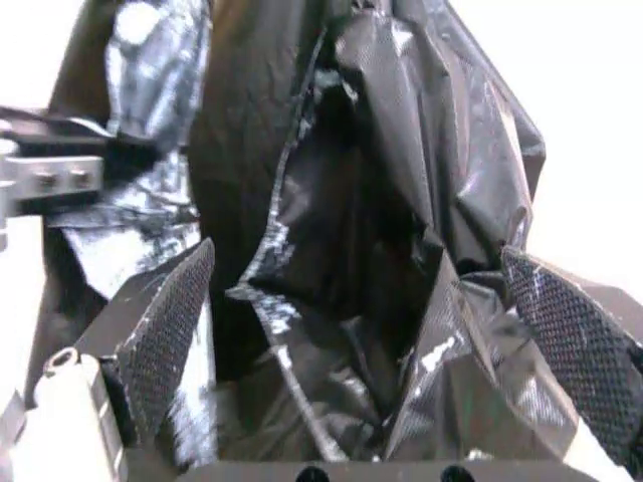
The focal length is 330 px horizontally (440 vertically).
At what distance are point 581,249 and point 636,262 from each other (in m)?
0.043

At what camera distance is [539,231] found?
0.273 metres

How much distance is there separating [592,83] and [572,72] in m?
0.016

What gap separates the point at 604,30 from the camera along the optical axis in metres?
0.234

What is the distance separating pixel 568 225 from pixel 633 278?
0.064 meters

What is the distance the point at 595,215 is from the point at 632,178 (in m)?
0.031

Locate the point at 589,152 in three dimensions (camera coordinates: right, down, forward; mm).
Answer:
(214, -54, 253)

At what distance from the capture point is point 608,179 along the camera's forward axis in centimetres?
25.5

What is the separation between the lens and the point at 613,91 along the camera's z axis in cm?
24.1

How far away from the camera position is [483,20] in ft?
0.808

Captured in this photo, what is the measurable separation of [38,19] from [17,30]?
0.024 m

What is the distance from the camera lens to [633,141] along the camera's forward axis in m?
0.246

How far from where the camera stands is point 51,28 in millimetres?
296

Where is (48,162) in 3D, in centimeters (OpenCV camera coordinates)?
(-9.4, -2.1, 11.3)

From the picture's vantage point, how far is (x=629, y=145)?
0.811ft

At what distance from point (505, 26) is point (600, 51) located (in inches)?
2.69

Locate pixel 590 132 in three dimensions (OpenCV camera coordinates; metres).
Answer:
(0.212, -0.065, 0.250)

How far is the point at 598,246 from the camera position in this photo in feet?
0.876
